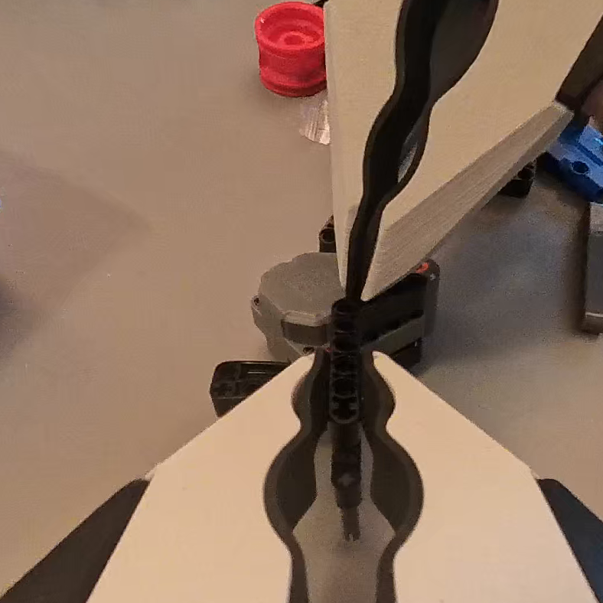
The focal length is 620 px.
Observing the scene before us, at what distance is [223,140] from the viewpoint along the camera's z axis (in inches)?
10.28

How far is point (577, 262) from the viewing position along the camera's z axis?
0.219m

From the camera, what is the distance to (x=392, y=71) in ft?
0.474

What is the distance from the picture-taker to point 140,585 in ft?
0.239

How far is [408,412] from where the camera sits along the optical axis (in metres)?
0.107

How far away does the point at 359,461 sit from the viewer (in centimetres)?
13.6

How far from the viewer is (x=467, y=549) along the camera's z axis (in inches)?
2.98

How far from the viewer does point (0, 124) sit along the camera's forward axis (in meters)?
0.268

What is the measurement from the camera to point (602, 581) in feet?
0.228
